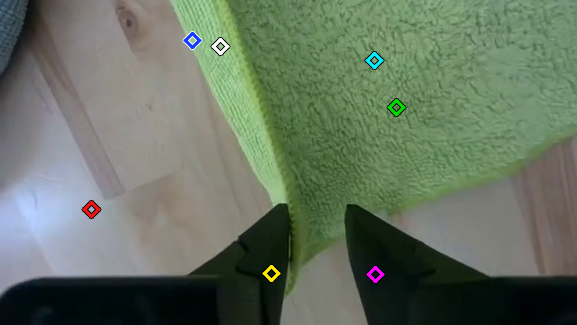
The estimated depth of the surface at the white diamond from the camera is one hundred fifteen millimetres.
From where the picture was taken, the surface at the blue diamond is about one hundred eighteen millimetres away.
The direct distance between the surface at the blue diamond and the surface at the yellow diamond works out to ninety-eight millimetres.
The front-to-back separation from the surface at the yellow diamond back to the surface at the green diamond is forty-eight millimetres.
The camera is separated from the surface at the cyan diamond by one hundred twelve millimetres.
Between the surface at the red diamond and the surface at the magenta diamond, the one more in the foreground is the surface at the magenta diamond.
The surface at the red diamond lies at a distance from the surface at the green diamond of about one hundred forty-seven millimetres.
